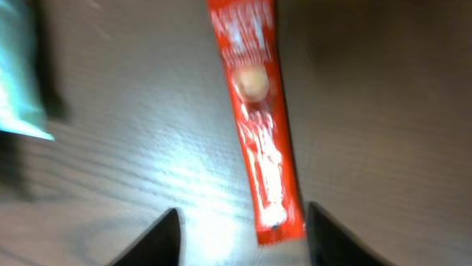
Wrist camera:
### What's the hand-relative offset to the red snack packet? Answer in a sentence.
Travel 2 mm right, 74 mm up and 81 mm forward.

